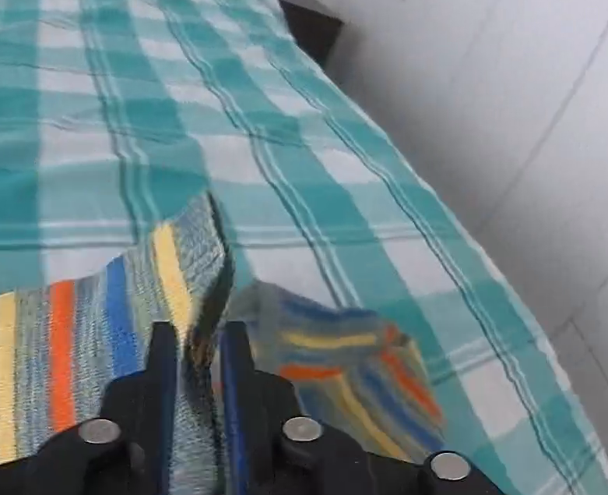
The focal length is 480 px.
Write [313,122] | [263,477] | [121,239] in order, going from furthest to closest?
[313,122] → [121,239] → [263,477]

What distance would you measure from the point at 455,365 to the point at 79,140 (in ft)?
1.416

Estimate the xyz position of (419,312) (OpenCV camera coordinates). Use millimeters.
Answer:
(120, 67, 483)

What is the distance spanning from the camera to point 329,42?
1617 millimetres

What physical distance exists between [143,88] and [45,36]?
8.28 inches

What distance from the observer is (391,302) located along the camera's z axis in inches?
18.71

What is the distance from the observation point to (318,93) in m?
0.809

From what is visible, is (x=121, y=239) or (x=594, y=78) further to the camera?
(x=594, y=78)

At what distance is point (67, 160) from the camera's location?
0.389m

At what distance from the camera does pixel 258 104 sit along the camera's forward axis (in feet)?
2.200

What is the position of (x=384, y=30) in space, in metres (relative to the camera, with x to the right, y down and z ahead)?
(0.341, -0.812, 1.703)

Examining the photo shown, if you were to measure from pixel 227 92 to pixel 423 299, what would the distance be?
405 millimetres

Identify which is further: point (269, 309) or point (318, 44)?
point (318, 44)

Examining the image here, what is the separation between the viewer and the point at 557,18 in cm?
110.8

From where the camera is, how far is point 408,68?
1.609 meters

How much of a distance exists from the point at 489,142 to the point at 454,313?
3.272 ft

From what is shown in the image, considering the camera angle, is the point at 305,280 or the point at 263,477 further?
the point at 305,280

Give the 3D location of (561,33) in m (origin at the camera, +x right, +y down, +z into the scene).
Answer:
(0.752, -0.555, 1.103)

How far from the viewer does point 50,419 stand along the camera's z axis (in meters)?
0.240

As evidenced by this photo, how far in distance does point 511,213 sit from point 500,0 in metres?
0.641

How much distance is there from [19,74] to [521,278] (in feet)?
4.182

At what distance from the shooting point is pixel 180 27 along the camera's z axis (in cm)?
82.0

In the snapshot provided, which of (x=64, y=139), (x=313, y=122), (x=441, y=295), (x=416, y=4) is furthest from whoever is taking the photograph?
(x=416, y=4)
